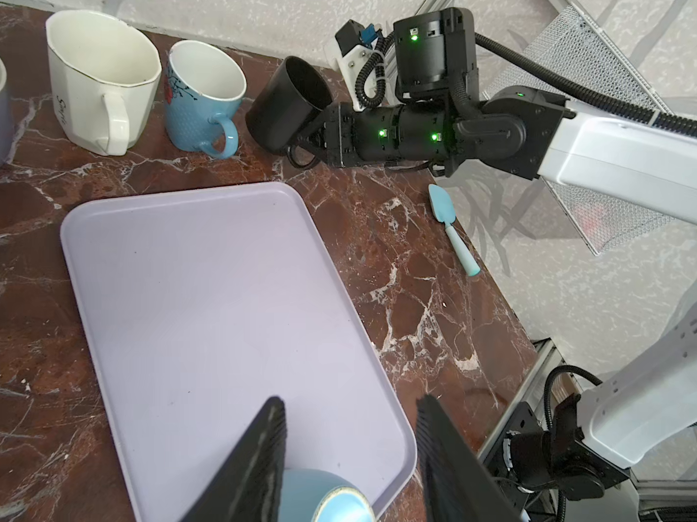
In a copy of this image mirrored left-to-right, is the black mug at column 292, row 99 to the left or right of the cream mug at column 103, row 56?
Left
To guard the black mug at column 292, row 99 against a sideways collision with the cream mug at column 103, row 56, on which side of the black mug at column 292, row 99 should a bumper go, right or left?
Left
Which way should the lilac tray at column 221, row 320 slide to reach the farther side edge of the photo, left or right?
Right
